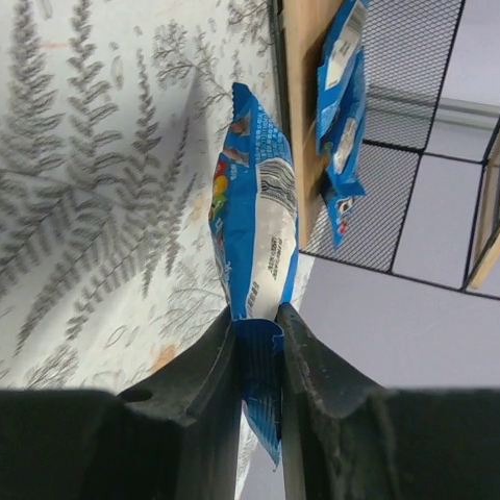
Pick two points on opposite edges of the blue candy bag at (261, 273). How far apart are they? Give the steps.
Physical size ≈ 2.4 cm
Opposite edges: (220, 273), (295, 273)
Size in the image = 295 - 220 = 75 px
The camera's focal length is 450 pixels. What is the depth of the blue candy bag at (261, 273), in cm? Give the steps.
Depth = focal length · physical size / size in the image = 450 · 2.4 / 75 = 14.4 cm
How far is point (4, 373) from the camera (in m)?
0.128
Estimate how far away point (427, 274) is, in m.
0.616
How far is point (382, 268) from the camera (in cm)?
40.7
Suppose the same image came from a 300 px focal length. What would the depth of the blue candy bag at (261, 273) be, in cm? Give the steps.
Depth = focal length · physical size / size in the image = 300 · 2.4 / 75 = 9.6 cm
